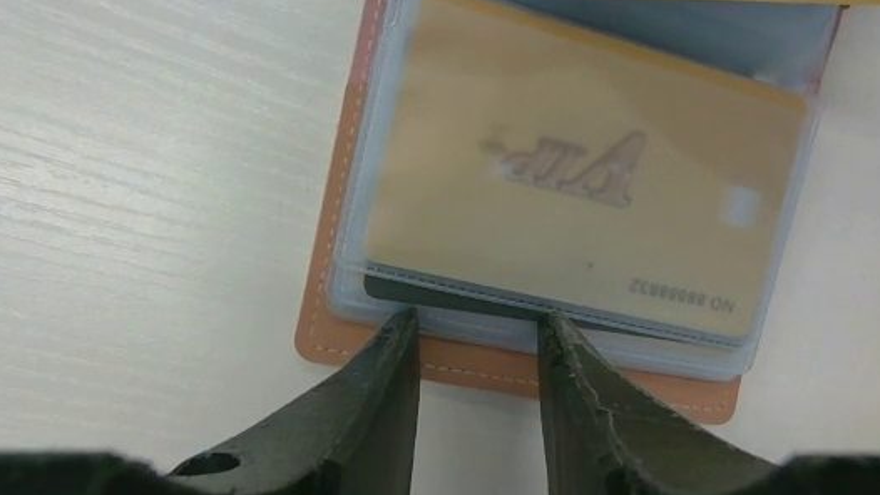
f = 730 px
**Question:** Looking at this photo, what's the depth of the gold card at x=589, y=161?
[A] 146 millimeters
[B] 219 millimeters
**Answer:** [A]

**Question:** Looking at this picture, how long is the gold card at x=589, y=161?
[A] 174 millimeters
[B] 20 millimeters
[C] 85 millimeters
[D] 41 millimeters
**Answer:** [C]

**Question:** Would the gold card at x=589, y=161 go between two walls 20 millimeters apart?
[A] No
[B] Yes
**Answer:** [A]

